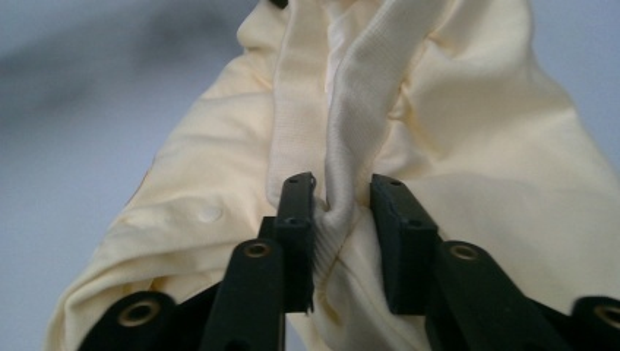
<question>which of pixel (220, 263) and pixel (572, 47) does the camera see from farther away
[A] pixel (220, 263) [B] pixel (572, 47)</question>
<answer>B</answer>
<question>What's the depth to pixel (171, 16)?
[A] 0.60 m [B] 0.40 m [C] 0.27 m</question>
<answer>C</answer>
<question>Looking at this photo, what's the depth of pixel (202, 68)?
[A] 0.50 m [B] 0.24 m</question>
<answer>B</answer>
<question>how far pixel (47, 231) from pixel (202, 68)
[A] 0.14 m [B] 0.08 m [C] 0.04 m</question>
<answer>A</answer>
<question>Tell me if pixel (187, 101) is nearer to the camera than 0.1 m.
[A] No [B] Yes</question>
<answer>A</answer>
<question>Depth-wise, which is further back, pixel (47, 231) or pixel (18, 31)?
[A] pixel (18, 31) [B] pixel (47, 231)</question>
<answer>A</answer>
